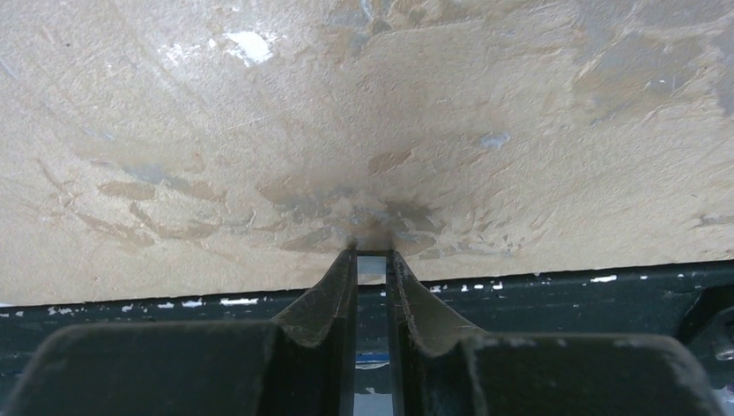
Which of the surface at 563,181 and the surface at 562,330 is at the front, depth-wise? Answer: surface at 563,181
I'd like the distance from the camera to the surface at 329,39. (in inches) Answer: 3.6
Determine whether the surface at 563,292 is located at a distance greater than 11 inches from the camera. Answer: No
